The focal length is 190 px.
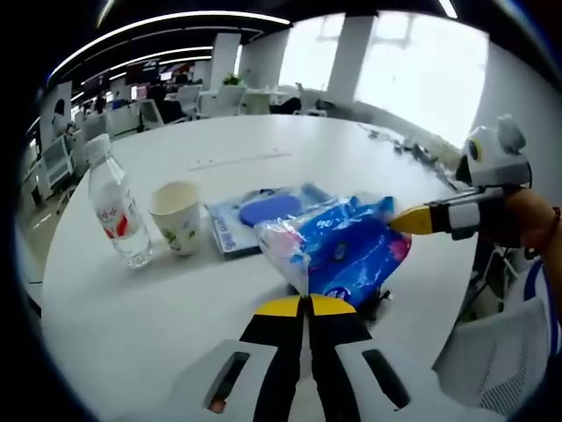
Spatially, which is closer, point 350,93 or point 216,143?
point 216,143

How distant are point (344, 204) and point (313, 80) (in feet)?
11.90

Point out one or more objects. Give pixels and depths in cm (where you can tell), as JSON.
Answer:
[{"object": "clear plastic water bottle", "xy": [114, 209]}, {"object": "white table", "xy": [263, 149], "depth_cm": 53.1}, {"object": "paper cup", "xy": [176, 216], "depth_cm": 17.3}, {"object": "flat clear packet", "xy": [255, 215]}, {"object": "blue-and-pink tissue pack", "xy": [338, 251], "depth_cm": 14.4}]

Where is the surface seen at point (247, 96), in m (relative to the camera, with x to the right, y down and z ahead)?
(-0.900, -2.061, 2.621)

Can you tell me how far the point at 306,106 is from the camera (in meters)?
2.18

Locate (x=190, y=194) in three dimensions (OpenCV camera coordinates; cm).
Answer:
(-13.5, -2.7, 20.2)

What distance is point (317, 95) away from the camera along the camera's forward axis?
250.7cm

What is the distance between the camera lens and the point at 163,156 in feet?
1.39

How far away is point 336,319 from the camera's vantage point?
0.08 m

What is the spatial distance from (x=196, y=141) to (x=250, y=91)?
2764mm

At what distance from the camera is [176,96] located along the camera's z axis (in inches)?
69.48

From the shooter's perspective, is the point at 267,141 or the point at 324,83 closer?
the point at 267,141

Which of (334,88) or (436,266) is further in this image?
(334,88)

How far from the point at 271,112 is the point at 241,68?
3.49 meters

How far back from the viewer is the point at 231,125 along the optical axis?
0.71 m

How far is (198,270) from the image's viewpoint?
208mm

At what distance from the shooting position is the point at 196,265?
0.21m

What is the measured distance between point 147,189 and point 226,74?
18.030 feet
